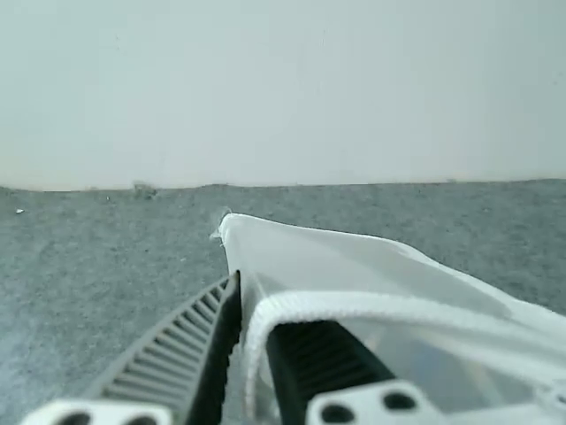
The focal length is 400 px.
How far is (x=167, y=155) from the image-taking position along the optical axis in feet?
1.763

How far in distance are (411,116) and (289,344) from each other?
0.437 m

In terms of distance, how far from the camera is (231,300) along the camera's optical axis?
11.6 cm

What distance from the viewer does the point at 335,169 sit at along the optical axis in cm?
52.1

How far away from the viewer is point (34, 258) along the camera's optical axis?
397mm

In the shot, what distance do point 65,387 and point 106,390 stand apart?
25.4 centimetres

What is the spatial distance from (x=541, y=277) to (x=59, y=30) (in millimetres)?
555

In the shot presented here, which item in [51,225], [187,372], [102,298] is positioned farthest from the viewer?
[51,225]

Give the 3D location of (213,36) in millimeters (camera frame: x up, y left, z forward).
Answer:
(200, 77, 447)

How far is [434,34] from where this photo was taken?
42.1 centimetres

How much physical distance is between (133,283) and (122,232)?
0.083 metres

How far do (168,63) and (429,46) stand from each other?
29.3 centimetres

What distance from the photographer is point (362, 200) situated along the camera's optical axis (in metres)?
0.440

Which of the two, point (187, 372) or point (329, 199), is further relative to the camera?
point (329, 199)

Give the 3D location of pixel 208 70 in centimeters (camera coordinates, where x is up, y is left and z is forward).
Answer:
(17.1, 8.7, 47.0)

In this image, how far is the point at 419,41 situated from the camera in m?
0.427

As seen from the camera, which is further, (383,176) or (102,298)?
(383,176)

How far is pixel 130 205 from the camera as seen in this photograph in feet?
1.518

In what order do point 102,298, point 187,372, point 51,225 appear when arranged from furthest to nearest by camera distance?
point 51,225 → point 102,298 → point 187,372

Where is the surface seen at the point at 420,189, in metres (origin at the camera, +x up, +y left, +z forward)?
(0.030, -0.155, 0.450)

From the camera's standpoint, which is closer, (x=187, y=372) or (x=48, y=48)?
(x=187, y=372)

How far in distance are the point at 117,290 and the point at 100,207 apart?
5.81 inches

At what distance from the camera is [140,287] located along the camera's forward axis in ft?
1.168
